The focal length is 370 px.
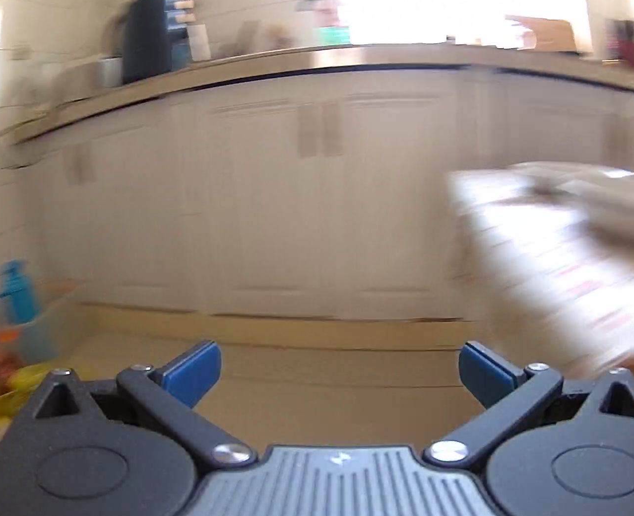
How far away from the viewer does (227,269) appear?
1.08 m

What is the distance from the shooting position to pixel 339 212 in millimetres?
959

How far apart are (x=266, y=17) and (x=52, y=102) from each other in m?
0.91

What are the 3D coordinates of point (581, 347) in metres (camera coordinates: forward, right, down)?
(0.125, 0.112, 0.039)

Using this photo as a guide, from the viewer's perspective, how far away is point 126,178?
1.04 metres

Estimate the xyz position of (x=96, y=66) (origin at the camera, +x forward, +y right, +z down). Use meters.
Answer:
(1.027, -0.802, -0.679)

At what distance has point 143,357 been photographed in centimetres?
109.1

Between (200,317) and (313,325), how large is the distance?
1.225 ft

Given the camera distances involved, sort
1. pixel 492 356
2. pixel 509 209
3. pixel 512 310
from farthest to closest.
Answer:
1. pixel 509 209
2. pixel 512 310
3. pixel 492 356

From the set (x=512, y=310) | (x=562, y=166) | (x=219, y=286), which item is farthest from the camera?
(x=219, y=286)

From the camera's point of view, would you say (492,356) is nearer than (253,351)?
Yes

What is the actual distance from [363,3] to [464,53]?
2.550ft

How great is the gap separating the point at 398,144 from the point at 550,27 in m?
0.93

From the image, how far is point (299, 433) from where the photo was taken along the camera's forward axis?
0.80 metres

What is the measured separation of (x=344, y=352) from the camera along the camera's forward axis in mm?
1075

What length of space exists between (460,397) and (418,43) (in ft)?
2.86

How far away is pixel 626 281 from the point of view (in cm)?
16.3

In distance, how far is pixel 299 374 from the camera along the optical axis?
39.46 inches

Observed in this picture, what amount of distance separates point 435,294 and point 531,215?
2.290 feet

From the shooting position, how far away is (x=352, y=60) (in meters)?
0.78

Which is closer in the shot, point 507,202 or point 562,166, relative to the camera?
point 507,202

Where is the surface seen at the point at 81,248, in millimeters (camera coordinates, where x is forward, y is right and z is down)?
(1176, -878, -36)

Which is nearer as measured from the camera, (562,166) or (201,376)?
(201,376)
